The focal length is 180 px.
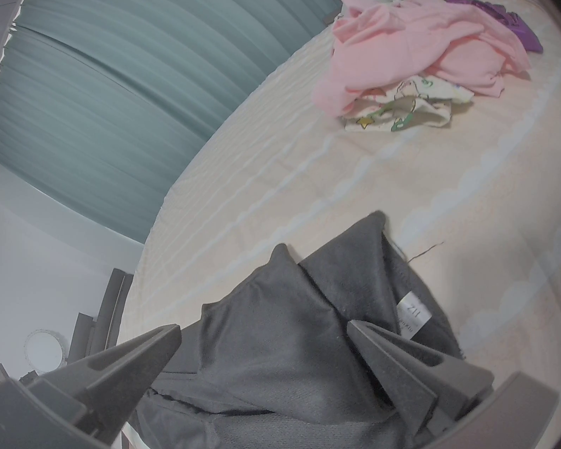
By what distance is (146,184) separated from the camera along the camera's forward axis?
1.50 m

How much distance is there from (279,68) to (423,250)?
1.01 m

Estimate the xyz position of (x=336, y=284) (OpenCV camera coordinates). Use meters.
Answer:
(0.041, 0.042, 0.125)

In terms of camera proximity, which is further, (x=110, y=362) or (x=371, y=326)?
(x=371, y=326)

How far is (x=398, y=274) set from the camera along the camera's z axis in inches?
4.17

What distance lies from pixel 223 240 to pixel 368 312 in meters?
0.24

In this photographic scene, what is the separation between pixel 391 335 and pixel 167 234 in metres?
0.71

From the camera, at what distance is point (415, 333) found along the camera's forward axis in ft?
0.27

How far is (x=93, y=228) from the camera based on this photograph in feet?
5.07

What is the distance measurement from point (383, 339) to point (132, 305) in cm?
89.1

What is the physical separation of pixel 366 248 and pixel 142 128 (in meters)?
1.72

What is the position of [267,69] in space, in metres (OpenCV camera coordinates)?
(-0.062, -1.077, 1.055)

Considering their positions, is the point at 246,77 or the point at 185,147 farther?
the point at 185,147

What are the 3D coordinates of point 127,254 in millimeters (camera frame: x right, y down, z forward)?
(-1920, 354, 1810)

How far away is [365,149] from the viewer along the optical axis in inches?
7.06

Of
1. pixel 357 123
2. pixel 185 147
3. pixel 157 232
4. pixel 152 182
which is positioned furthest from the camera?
pixel 152 182

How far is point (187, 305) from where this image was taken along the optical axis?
0.869 ft

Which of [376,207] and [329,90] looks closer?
[376,207]

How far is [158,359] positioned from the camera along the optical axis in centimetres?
5.7

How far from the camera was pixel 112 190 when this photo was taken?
4.681 ft

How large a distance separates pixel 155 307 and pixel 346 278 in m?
0.47

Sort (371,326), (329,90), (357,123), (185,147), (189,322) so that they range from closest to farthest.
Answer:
(371,326)
(329,90)
(357,123)
(189,322)
(185,147)

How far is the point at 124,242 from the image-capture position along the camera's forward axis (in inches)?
72.73
